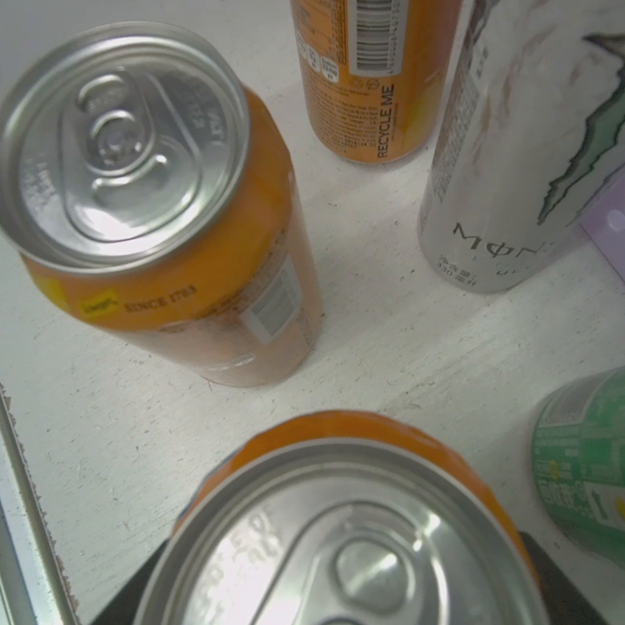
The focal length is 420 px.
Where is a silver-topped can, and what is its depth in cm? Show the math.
Position in the image: (141, 179)
Edge pixels: (41, 291), (284, 143)
Size in the image = √((284 - 41)² + (291 - 143)²) = 285 px
Physical size ≈ 5.8 cm
Depth = focal length · physical size / size in the image = 420 · 5.8 / 285 = 8.5 cm
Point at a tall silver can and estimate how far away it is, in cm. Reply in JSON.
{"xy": [624, 1], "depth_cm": 7.0}
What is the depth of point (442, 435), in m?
0.176
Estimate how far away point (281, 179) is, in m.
0.095
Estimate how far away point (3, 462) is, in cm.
18.1
